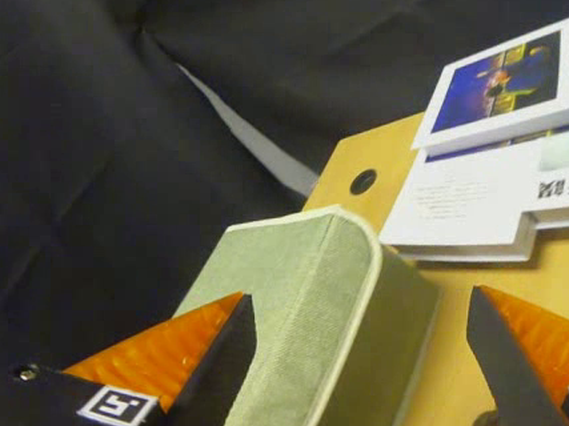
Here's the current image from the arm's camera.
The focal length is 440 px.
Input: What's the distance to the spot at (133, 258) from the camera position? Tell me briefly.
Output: The spot at (133, 258) sits 98.1cm from the camera.
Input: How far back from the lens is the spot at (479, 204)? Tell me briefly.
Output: The depth of the spot at (479, 204) is 37.8cm.
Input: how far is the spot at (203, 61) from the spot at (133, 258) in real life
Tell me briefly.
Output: As the crow flies, the spot at (133, 258) to the spot at (203, 61) is 55.8cm.
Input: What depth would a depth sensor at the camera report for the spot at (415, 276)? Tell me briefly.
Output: Looking through the camera, the spot at (415, 276) is about 42.5cm away.
